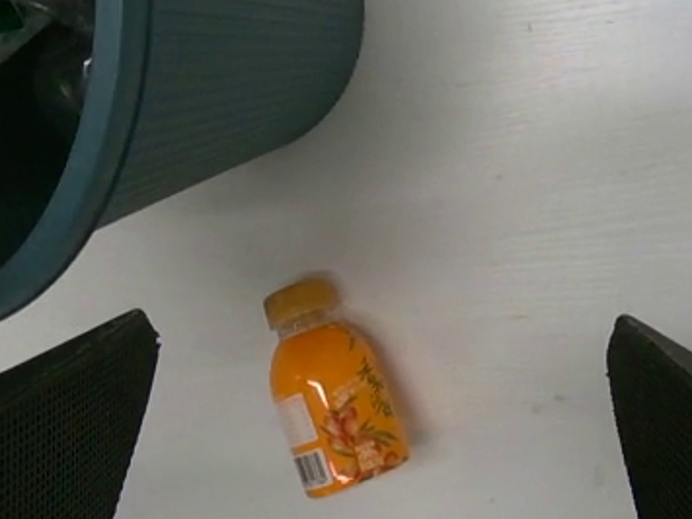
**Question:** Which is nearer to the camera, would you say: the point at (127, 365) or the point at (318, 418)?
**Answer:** point at (127, 365)

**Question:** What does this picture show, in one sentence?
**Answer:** It shows a robot gripper's view of a small orange bottle lying near an open, dark blue-green bin on a pale surface.

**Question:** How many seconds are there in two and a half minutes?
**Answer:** There are 150 seconds in two and a half minutes.

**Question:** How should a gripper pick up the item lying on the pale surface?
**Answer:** Grip gently across its body

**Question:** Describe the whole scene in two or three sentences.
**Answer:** A small orange bottle with a yellowish cap lies on its side on a pale surface. A dark blue-green, ribbed container with an open rim fills the upper left, with some shiny items inside it. Two dark, textured gripper fingers come in from the lower left and right edges.

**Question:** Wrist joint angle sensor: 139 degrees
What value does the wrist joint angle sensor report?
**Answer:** 139 degrees

